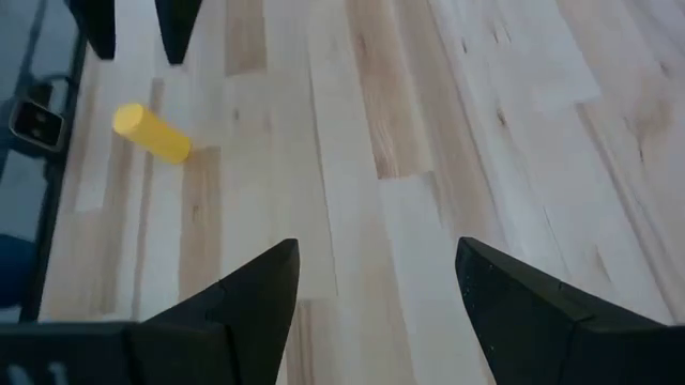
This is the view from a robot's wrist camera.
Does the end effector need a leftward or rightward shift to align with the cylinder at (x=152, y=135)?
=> left
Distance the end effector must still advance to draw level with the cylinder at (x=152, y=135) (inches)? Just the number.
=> 8
